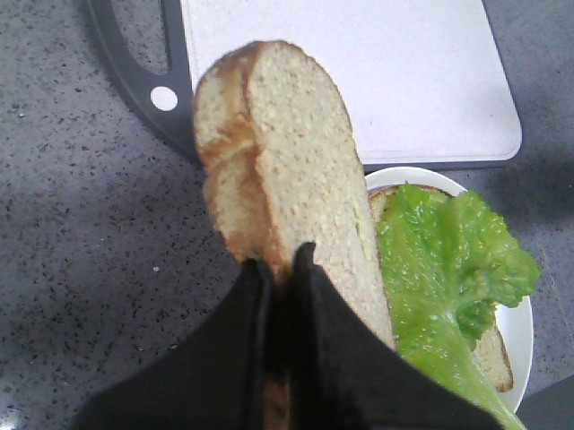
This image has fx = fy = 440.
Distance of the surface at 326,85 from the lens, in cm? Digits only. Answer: 16.1
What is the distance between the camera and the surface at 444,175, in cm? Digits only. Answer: 35.7
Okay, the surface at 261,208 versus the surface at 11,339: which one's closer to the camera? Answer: surface at 261,208
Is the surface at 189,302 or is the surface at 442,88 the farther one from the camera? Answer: surface at 442,88
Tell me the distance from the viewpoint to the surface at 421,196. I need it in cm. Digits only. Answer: 29.3
